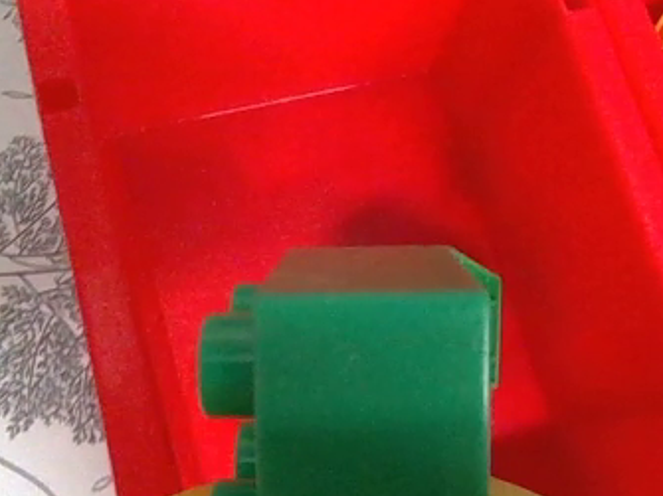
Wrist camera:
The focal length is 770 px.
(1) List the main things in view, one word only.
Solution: Brick
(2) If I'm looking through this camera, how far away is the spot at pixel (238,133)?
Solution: around 23.0 cm
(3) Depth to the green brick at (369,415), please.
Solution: around 6.3 cm
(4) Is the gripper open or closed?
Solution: I can't tell, because its jaws aren't clearly visible.
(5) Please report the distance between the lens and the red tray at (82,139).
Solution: around 14.5 cm
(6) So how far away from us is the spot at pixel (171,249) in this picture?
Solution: around 21.8 cm
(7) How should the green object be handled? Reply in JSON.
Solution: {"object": "green object", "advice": "Grip it by its flat, smooth sides rather than by the round studs."}
